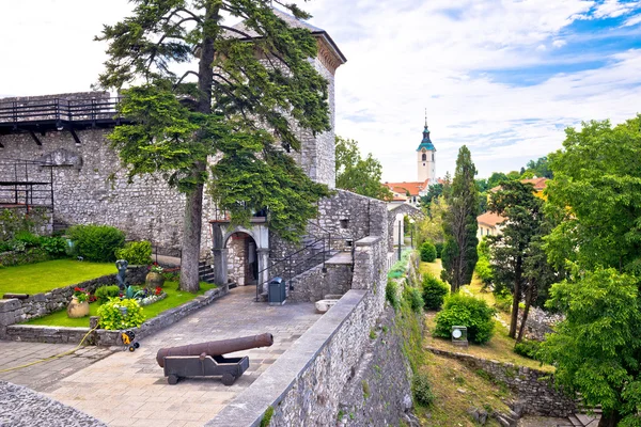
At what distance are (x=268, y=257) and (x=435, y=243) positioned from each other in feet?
105

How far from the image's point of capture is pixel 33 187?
2050 centimetres

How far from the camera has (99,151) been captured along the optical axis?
65.7 ft

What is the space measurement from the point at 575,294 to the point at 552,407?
887 cm

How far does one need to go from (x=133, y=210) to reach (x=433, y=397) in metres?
13.7

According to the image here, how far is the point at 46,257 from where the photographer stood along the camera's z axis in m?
15.8

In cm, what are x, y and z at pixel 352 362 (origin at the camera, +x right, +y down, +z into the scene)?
(66, 312, 1002)

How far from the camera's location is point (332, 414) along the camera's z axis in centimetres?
810

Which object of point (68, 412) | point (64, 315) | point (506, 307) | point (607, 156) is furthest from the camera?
point (506, 307)

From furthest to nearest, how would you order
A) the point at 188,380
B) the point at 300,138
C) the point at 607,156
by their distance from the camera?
the point at 300,138 → the point at 607,156 → the point at 188,380

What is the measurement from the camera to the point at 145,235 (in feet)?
65.5

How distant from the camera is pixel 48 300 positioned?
11.8m

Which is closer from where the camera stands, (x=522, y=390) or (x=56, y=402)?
(x=56, y=402)

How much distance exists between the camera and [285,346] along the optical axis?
9852mm

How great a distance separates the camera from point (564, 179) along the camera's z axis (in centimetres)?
1405

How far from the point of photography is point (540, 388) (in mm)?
19250

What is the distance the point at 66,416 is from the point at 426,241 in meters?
38.4

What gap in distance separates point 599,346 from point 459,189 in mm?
16755

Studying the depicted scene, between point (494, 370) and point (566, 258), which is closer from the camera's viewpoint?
point (566, 258)

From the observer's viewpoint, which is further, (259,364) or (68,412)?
(259,364)

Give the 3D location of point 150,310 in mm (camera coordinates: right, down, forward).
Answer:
(-4327, 2455, 12172)

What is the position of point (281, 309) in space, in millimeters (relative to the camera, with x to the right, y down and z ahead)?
(-1097, 2690, 13484)

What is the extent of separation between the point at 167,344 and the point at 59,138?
14034 mm
